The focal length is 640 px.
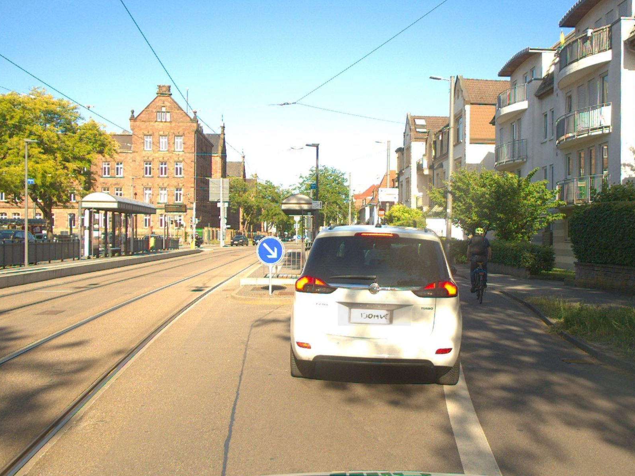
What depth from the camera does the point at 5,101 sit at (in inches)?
2063

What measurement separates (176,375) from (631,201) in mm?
13709

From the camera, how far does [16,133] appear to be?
181 feet

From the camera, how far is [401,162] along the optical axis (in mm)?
74634

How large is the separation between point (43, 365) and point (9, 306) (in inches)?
285

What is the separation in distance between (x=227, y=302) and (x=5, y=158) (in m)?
53.2

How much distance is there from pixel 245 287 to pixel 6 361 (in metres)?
9.22

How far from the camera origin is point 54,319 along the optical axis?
11.7 meters

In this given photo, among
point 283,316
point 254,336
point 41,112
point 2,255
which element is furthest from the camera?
point 41,112

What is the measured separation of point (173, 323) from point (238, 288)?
7.12 metres

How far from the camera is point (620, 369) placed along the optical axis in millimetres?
7801

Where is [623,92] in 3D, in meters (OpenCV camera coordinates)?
(11.92, -5.40, 24.40)

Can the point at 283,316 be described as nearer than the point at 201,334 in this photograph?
No

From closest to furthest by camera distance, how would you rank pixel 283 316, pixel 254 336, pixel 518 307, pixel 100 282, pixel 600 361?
pixel 600 361 < pixel 254 336 < pixel 283 316 < pixel 518 307 < pixel 100 282

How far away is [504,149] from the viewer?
36.5 meters

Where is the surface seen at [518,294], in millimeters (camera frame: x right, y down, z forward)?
(5364, 1435, 16880)

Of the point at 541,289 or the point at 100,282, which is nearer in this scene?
the point at 541,289

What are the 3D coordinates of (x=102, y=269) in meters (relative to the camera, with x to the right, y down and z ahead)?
(-8.87, 1.26, 26.88)

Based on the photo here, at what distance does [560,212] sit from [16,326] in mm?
22873

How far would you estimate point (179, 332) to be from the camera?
401 inches

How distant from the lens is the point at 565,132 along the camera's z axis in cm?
2777

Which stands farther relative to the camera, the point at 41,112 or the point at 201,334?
the point at 41,112

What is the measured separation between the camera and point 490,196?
1186 inches
